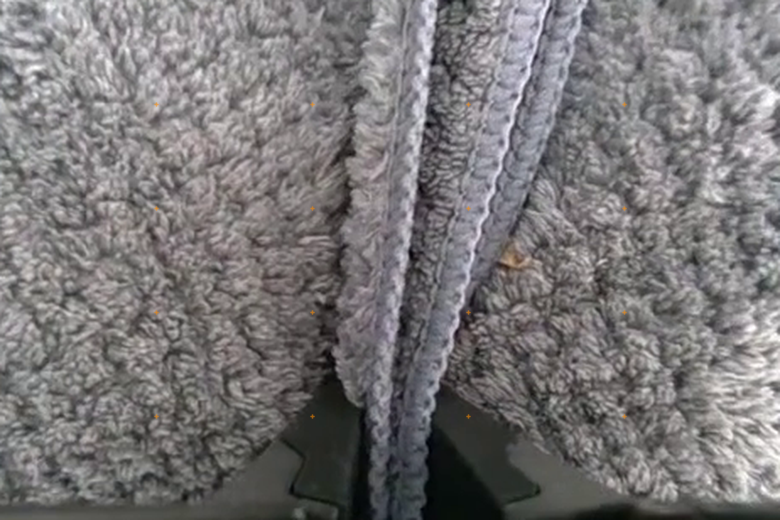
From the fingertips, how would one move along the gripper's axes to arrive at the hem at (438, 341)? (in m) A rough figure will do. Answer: right 0.01, up 0.02, back 0.02
